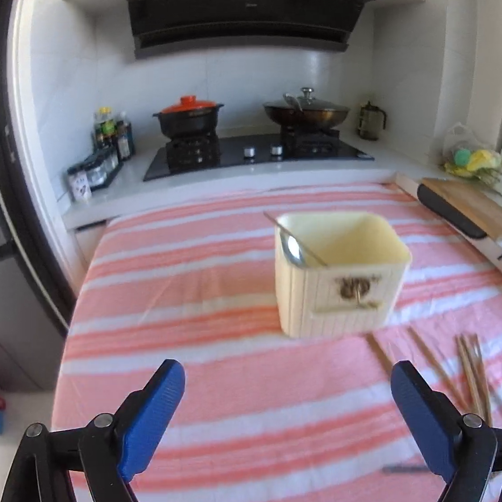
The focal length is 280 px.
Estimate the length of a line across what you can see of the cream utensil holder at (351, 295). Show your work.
Actual size ≈ 17.6 cm
Edge pixels: (342, 211), (344, 334)
Apparent size = √((344 - 342)² + (334 - 211)²) = 123 px
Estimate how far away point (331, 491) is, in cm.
22.3
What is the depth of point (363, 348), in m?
0.359
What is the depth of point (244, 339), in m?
0.365
